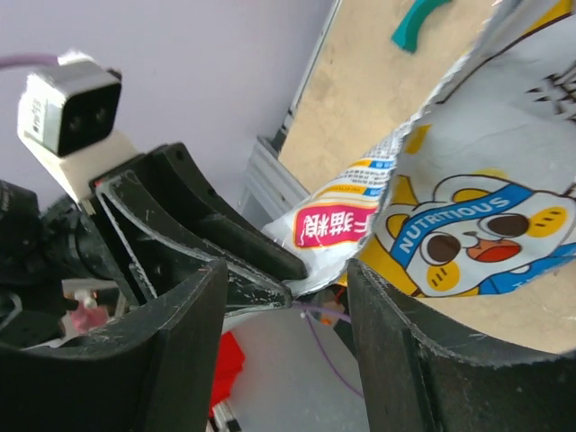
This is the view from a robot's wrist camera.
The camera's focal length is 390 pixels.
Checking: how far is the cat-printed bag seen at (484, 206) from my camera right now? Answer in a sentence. The image puts the cat-printed bag seen at (484, 206) at a depth of 21.3 centimeters.
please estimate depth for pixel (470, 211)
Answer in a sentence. Pixel (470, 211) sits 21.8 centimeters from the camera.
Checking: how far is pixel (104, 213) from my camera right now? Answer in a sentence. Pixel (104, 213) lies at roughly 22.7 centimeters from the camera.
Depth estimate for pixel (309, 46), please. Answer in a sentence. By my estimate, pixel (309, 46) is 65.9 centimeters from the camera.
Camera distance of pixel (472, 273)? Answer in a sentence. Relative to the camera, pixel (472, 273) sits at a depth of 25.5 centimeters.
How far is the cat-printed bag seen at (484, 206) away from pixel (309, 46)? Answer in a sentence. Pixel (309, 46) lies at a distance from the cat-printed bag seen at (484, 206) of about 53.1 centimeters.
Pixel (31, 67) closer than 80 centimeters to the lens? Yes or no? Yes.
